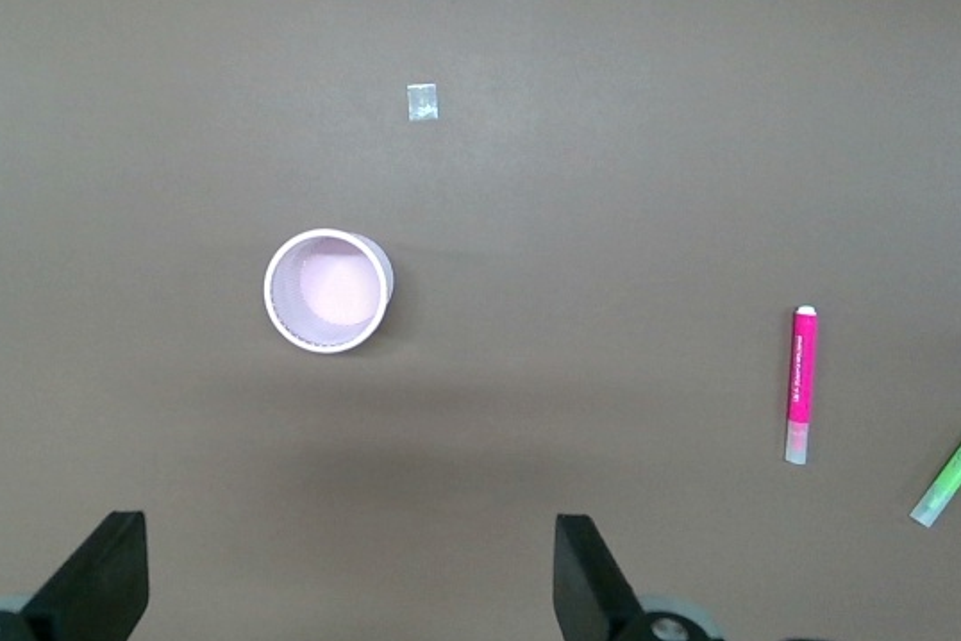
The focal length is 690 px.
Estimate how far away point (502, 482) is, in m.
0.59
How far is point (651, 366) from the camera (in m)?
0.58
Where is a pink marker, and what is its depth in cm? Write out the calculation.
Position in the image: (806, 322)
Edge pixels: (795, 463), (807, 306)
Apparent span = √((807 − 795)² + (463 − 306)²) = 157 px
Real span ≈ 13.3 cm
Distance from the camera = focal length × real span ÷ apparent span = 690 × 13.3 ÷ 157 = 58.5 cm
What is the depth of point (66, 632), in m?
0.12
